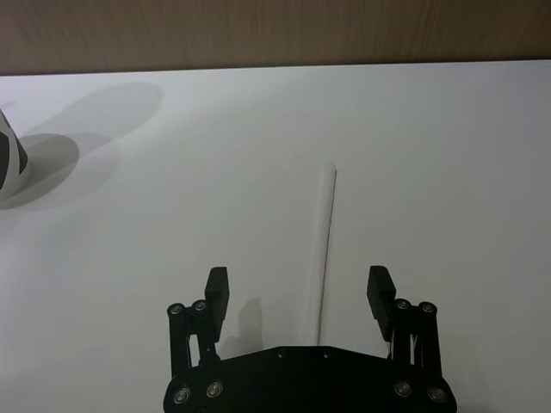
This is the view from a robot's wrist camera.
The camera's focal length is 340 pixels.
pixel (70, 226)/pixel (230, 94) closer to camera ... pixel (70, 226)
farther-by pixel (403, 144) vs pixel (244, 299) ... 4 inches
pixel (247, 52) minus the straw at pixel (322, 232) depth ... 5 inches
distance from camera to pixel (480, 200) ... 11 inches
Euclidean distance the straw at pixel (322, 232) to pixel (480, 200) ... 5 inches
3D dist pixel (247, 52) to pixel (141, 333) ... 12 inches
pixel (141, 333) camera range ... 8 inches
